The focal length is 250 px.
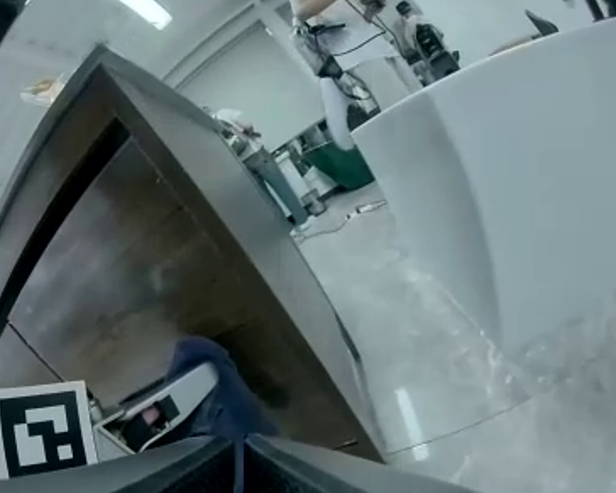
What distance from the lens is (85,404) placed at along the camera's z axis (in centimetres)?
9.8

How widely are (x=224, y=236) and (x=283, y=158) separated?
299.2 centimetres

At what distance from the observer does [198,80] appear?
3.242 metres

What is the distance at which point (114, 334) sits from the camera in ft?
0.771

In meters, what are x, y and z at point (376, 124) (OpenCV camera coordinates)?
(0.189, -0.325, 0.699)

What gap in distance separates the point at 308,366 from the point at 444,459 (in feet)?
1.320

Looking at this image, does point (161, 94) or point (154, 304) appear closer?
point (154, 304)

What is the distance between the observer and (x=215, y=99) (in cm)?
333.6

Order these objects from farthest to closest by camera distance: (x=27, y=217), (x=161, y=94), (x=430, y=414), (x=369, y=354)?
(x=369, y=354), (x=430, y=414), (x=161, y=94), (x=27, y=217)

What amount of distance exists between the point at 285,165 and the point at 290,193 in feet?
1.252

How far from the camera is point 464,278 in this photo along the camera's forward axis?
640mm

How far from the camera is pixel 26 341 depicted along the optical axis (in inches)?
8.91

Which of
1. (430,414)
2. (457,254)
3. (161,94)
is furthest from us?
(457,254)

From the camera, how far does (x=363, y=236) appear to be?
168.4 centimetres

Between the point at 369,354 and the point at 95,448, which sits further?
the point at 369,354

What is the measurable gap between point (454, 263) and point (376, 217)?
1.209 meters

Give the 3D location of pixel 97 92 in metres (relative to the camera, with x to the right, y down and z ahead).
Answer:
(-0.173, -0.152, 0.174)

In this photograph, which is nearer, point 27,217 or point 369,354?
point 27,217

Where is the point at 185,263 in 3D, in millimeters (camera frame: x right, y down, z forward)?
(-114, 13, 222)

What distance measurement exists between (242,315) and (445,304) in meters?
0.750

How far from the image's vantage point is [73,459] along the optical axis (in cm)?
7.5

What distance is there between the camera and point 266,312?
240 mm

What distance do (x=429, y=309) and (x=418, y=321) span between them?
56 millimetres
